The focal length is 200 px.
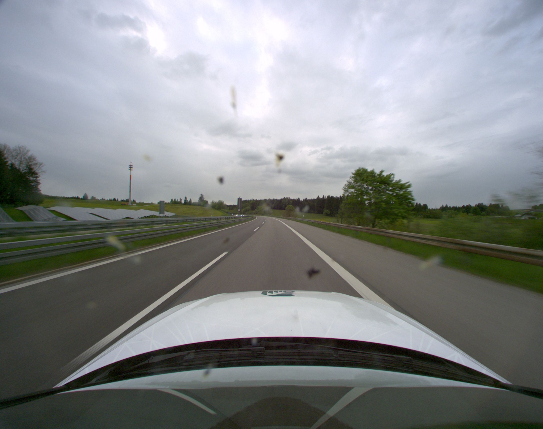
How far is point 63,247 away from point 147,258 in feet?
7.82

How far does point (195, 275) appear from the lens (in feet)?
17.2

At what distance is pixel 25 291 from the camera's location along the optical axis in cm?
436

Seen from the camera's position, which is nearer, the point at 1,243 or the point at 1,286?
the point at 1,286

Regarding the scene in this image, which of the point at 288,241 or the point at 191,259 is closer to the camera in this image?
the point at 191,259

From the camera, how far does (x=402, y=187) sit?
22731 mm

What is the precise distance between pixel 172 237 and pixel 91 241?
5371 millimetres

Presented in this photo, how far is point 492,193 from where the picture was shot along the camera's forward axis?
34.0ft

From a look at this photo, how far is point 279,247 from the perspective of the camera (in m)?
9.25

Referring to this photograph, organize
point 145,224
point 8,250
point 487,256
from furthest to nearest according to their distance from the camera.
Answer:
point 145,224
point 8,250
point 487,256

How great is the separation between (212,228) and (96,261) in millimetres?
13683

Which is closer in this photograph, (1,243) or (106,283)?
(106,283)

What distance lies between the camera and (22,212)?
2588 inches

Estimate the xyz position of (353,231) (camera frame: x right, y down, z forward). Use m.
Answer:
(5.64, 1.29, 14.63)

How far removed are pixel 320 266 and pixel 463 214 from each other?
16.0 metres

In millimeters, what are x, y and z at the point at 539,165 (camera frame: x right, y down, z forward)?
(11982, -2152, 9225)

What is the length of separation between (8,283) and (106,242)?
138 inches

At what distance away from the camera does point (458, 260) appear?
19.5 ft

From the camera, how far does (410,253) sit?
755 centimetres

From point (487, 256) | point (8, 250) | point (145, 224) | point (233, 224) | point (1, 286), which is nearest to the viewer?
point (1, 286)

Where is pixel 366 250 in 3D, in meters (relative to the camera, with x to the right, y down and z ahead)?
(3.71, 1.49, 8.27)

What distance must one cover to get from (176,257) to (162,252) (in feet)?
5.73

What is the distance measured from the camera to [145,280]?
496cm
